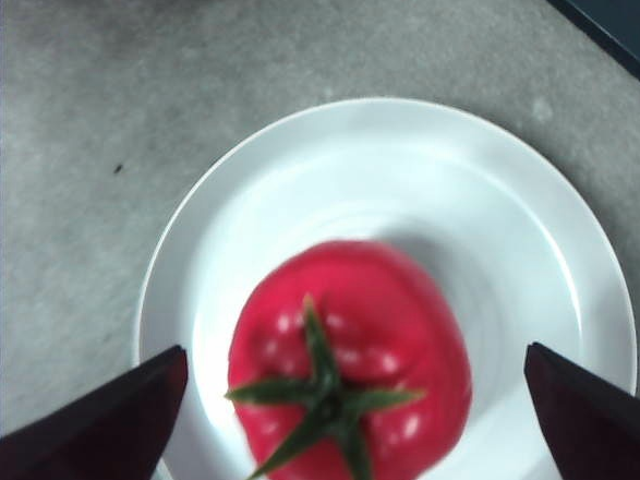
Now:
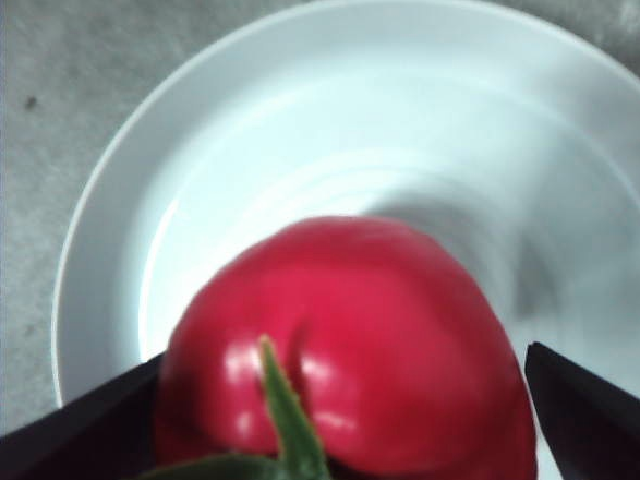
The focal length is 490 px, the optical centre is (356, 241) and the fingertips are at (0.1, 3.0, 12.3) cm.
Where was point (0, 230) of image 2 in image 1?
[84, 263]
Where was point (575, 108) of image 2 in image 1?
[500, 172]
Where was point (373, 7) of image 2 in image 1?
[367, 106]
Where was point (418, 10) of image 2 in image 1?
[396, 108]
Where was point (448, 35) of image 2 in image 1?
[416, 124]
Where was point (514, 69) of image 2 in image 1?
[459, 147]
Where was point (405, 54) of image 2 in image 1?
[388, 136]
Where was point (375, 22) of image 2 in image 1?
[368, 115]
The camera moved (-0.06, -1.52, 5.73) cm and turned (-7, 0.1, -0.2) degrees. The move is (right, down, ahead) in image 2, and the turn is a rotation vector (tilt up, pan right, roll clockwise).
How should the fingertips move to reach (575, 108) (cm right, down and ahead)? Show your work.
Same point in image 1: (500, 172)
Lens distortion: small
Without the rotation = (500, 172) rotated by (7, -0.1, 0.2) degrees = (503, 110)
Parallax in x = 503 - 575 = -72 px
Pixels from centre = 503 - 356 = 147 px
Depth = (focal length * move right - pixels from centre * move ahead) / parallax = (490 * (-0.06) - 147 * 5.73) / (-72) = (-29.4 - 842.31) / (-72) = -871.71 / (-72) = 12.1 cm
Right of the camera = (x - centre x) * depth / focal length = (575 - 356) * 12.1 / 490 = 5.4 cm
Down from the camera = (y - centre y) * depth / focal length = (108 - 241) * 12.1 / 490 = -3.3 cm
Offset = (right, down, depth) - fingertips = (5.4, -3.3, 12.1) - (0.1, 3.0, 12.3) = (5.3, -6.3, -0.2) cm
Between the fingers? no
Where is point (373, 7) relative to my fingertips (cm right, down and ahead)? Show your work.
Same point in image 1: (367, 106)
Lens distortion: small
Without the rotation = (367, 106) rotated by (7, -0.1, 0.2) degrees = (367, 39)
Parallax in y = 39 - 7 = 32 px
Pixels from centre = 39 - 241 = -202 px
Depth = (focal length * move down - pixels from centre * move ahead) / parallax = (490 * (-1.52) - (-202) * 5.73) / 32 = (-744.8 - (-1157.46)) / 32 = 412.66 / 32 = 12.9 cm
Right of the camera = (x - centre x) * depth / focal length = (373 - 356) * 12.9 / 490 = 0.4 cm
Down from the camera = (y - centre y) * depth / focal length = (7 - 241) * 12.9 / 490 = -6.2 cm
Offset = (right, down, depth) - fingertips = (0.4, -6.2, 12.9) - (0.1, 3.0, 12.3) = (0.3, -9.2, 0.6) cm
Between the fingers? no
